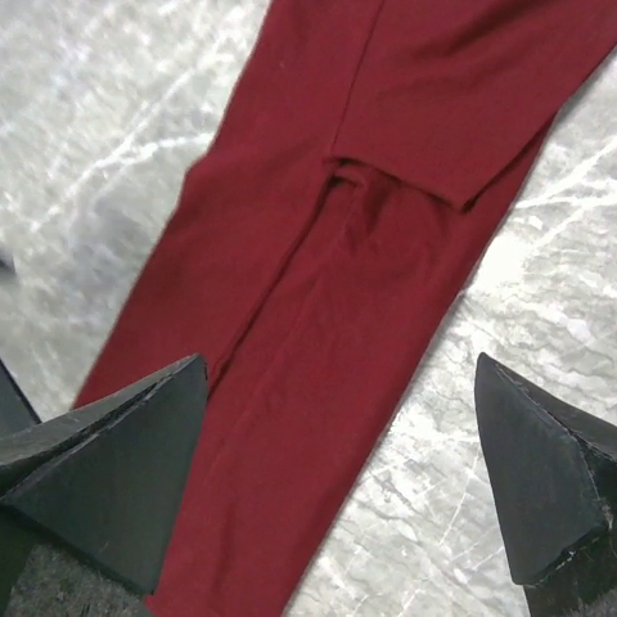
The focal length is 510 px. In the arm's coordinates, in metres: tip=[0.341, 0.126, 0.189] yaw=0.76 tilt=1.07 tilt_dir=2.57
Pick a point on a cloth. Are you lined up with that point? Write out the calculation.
Cloth: pixel (347, 198)
Where the gripper would land if it went straight down: (467, 374)
Gap right in the picture ≈ -0.077 m
Gap up in the picture ≈ 0.120 m
Picture right, in the arm's axes = (cos(yaw), sin(yaw)) = (cos(0.76), sin(0.76)) = (0.725, 0.689)
Picture up, in the arm's axes = (-sin(yaw), cos(yaw)) = (-0.689, 0.725)
Move = gap right × picture right + gap up × picture up = -0.077 × (0.725, 0.689) + 0.120 × (-0.689, 0.725) = (-0.139, 0.034) m
New position = tip + move = (0.341, 0.126) + (-0.139, 0.034) = (0.202, 0.160) m
Length of the move = √((-0.139)² + 0.034²) = 0.143 m
Lined up (within 0.02 m)? 0.143 ≥ 0.02, so no
